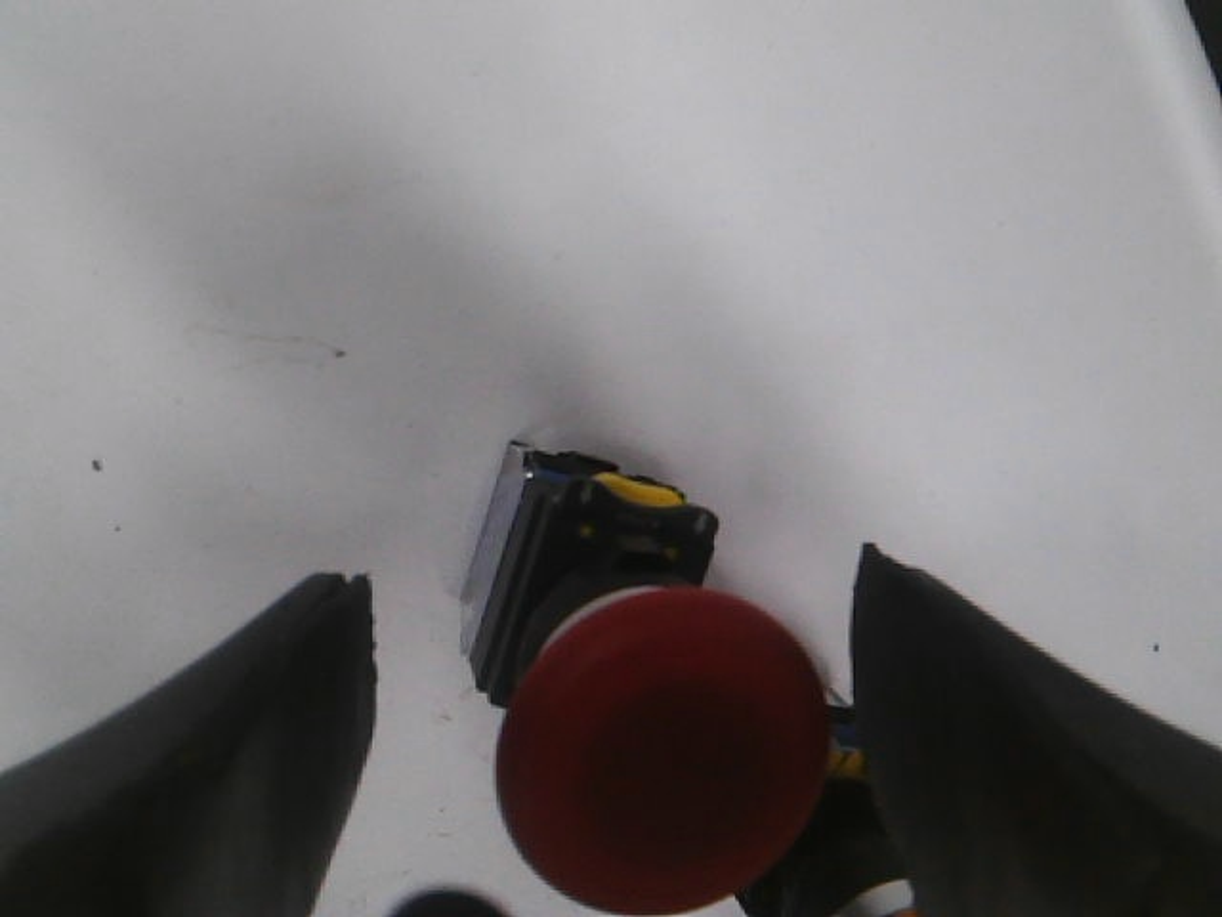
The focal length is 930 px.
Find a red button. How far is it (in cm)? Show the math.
Pixel: (663, 749)
Endpoints: (509, 830), (817, 676)
Size in the image = √((817 - 509)² + (830 - 676)²) = 344 px
True size ≈ 3.8 cm
Depth = focal length × true size / size in the image = 930 × 3.8 / 344 = 10.3 cm
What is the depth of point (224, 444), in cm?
15.9
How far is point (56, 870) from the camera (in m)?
0.062
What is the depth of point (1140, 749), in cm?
7.8
